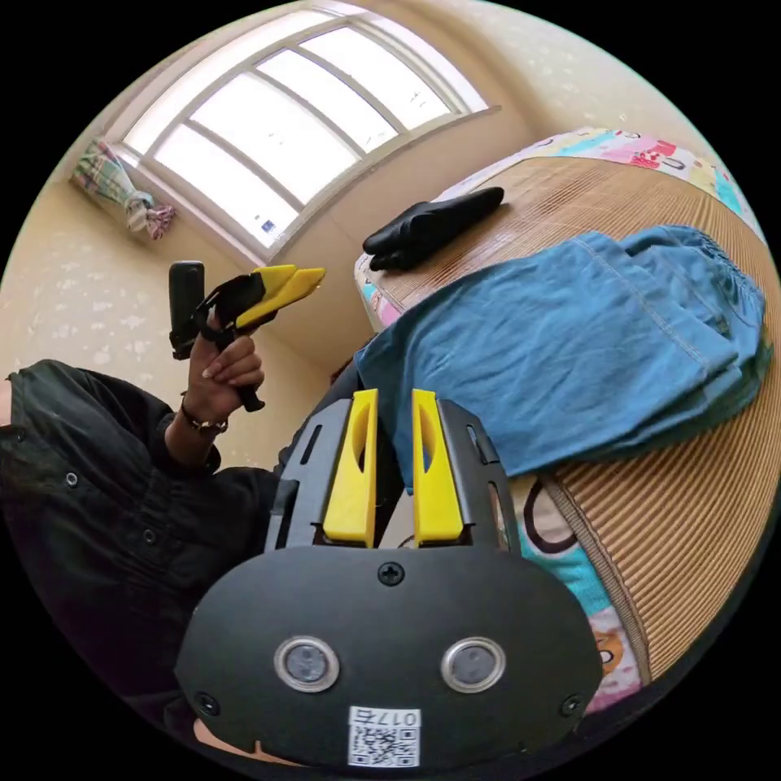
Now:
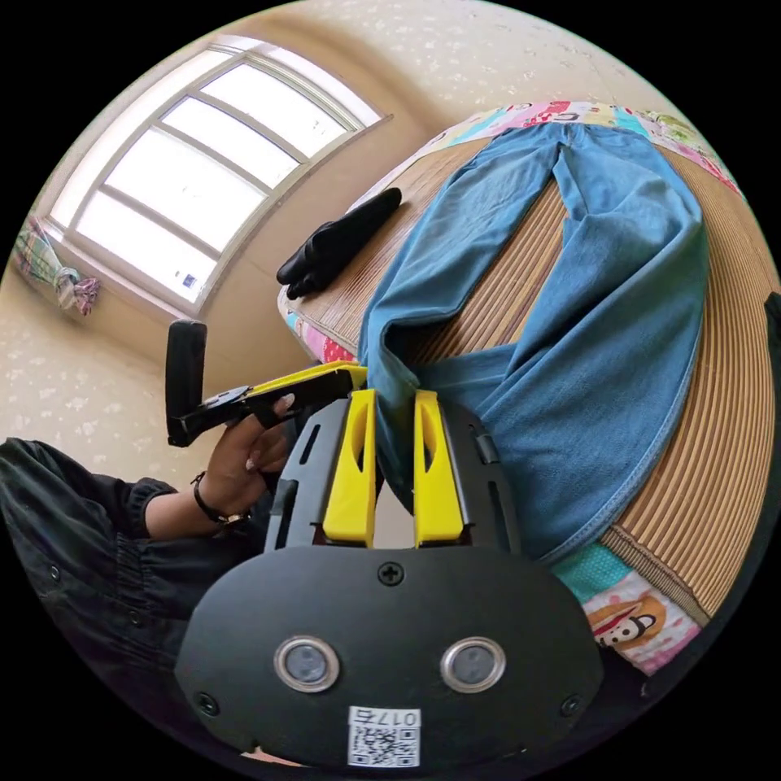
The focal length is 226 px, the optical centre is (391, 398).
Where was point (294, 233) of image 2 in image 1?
[384, 204]
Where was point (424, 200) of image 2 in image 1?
[527, 208]
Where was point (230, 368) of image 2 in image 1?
[295, 322]
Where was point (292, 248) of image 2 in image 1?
[382, 219]
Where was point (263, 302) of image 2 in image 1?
[341, 264]
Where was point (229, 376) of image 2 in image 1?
[289, 324]
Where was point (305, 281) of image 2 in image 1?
[392, 257]
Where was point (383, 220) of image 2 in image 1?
[481, 216]
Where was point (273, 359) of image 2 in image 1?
[336, 319]
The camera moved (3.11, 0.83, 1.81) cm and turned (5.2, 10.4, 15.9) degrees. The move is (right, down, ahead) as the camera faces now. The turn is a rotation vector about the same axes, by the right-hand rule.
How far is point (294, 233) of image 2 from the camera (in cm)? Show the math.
Match in image 1: (384, 204)
Lens distortion: too large to triangulate
Depth ≈ 92.8 cm
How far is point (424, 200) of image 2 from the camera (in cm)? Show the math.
Match in image 1: (527, 208)
Lens distortion: too large to triangulate
Depth ≈ 34.3 cm
